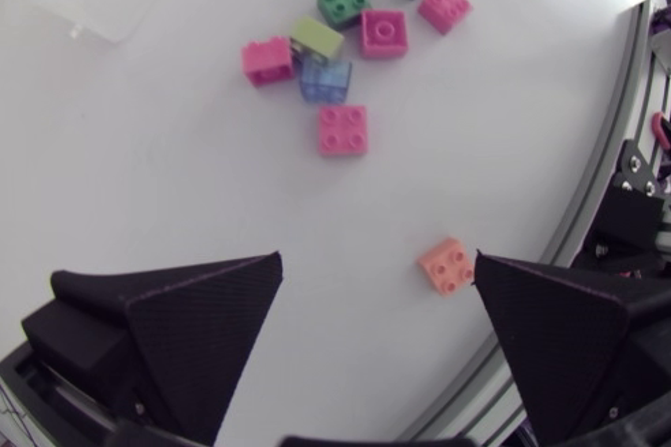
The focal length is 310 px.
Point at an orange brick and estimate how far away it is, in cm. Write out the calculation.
Location: (445, 266)
Opposite edges: (429, 279), (467, 255)
Size in the image = sqrt((467 - 429)**2 + (279 - 255)**2) = 45 px
True size ~ 3.2 cm
Depth = focal length * true size / size in the image = 310 * 3.2 / 45 = 22.0 cm
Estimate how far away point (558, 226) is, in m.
0.247
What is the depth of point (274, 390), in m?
0.205
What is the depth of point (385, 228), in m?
0.221
